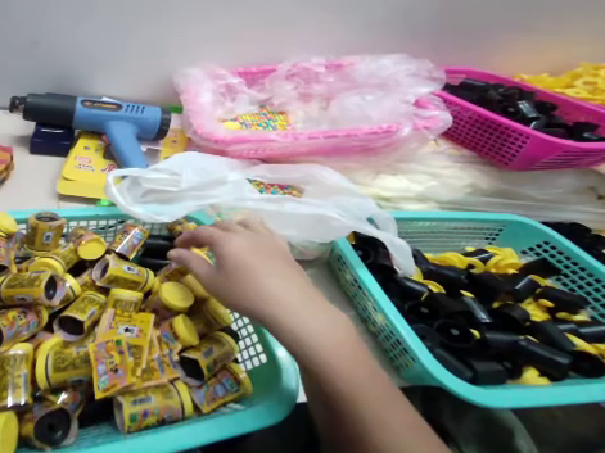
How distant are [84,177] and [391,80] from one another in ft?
1.720

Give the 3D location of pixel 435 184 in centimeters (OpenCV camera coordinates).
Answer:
(18.1, -9.0, 69.6)

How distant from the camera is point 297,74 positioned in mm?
717

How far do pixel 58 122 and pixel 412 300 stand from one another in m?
0.541

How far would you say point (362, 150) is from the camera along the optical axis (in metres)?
0.644

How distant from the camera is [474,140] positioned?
75.7cm

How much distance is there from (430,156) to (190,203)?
431mm

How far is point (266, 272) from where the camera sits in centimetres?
31.0

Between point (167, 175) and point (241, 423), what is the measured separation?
29.4cm

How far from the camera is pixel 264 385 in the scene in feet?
1.259

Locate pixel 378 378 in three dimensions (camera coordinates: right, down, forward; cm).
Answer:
(3.8, 12.0, 31.9)

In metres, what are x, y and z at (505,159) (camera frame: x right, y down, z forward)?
(0.287, -0.145, 0.745)

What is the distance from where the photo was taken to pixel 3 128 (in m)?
0.524

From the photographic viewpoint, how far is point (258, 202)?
16.96 inches

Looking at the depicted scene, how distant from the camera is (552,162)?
29.33 inches

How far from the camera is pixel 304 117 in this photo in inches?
28.86
